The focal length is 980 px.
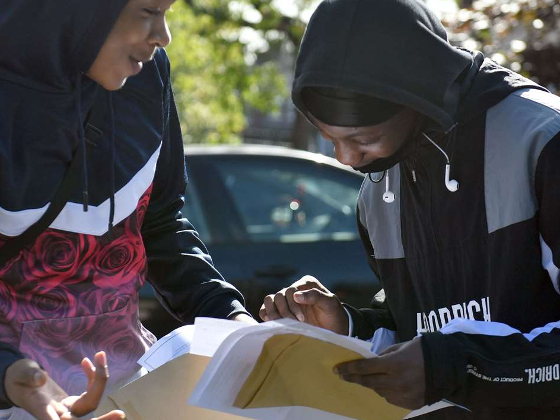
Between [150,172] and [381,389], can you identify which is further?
[150,172]

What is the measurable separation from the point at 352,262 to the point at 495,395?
10.9 feet

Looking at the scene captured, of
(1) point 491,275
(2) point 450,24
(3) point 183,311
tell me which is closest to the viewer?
(1) point 491,275

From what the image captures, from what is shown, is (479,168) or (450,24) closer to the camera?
(479,168)

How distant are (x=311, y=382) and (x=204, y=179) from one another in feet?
11.0

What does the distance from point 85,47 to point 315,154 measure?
3.61 m

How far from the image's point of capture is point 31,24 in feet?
5.75

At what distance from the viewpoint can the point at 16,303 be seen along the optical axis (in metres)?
1.83

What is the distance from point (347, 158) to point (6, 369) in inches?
30.6

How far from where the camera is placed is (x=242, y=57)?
44.0ft

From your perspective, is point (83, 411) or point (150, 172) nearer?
point (83, 411)

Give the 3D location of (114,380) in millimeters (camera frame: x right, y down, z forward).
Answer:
(-324, 334, 1935)

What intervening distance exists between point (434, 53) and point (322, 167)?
11.4 feet

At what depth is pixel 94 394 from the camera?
4.90ft

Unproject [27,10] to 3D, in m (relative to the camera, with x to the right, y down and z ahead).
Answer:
(-0.46, -0.36, 1.75)

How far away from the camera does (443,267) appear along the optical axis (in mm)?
1913

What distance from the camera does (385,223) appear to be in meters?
2.07

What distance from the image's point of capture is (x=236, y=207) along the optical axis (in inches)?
194

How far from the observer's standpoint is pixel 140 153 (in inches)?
79.3

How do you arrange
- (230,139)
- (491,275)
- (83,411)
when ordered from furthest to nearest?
(230,139)
(491,275)
(83,411)

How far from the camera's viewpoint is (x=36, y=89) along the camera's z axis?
70.4 inches

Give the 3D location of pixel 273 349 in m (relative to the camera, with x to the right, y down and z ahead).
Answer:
(-0.01, 0.23, 1.60)

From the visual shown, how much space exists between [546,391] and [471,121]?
0.52 meters
